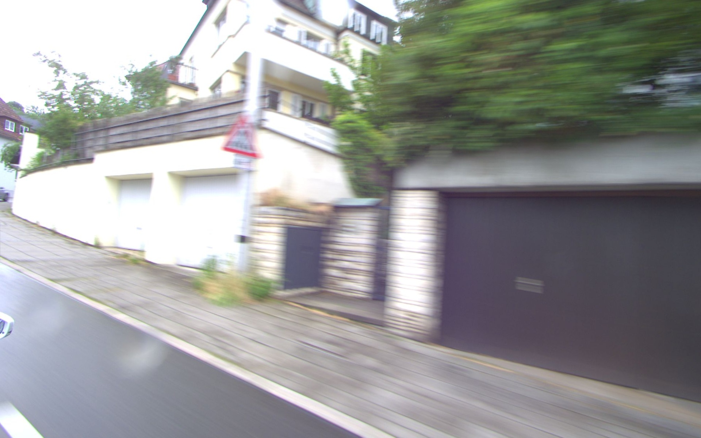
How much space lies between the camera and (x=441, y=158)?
189 inches

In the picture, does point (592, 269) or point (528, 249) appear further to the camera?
point (528, 249)

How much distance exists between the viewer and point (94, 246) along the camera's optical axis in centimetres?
1013

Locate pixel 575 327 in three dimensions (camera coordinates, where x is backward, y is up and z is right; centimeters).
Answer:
(-440, -116, 274)

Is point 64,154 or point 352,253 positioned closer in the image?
point 352,253

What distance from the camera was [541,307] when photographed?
463 centimetres

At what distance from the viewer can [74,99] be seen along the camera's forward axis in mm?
12773

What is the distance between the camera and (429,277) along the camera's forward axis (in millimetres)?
5166

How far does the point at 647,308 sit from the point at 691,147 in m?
1.72

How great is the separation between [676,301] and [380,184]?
25.9 ft

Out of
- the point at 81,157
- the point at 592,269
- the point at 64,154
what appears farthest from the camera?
the point at 64,154

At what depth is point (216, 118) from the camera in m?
8.11

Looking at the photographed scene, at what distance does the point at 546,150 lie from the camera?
4.32 meters

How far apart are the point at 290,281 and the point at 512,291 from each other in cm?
379

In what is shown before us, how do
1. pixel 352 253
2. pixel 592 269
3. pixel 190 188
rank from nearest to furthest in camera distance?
pixel 592 269 < pixel 352 253 < pixel 190 188

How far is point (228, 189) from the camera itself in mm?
8047

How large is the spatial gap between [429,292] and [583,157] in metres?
2.49

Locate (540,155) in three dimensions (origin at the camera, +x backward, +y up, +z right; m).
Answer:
(-4.35, 0.85, 2.28)

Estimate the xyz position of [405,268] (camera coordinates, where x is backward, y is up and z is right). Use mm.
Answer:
(-5191, -547, 764)

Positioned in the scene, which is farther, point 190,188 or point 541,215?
point 190,188

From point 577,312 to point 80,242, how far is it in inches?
486

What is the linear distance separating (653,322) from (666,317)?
0.43ft

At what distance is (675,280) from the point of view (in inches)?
156
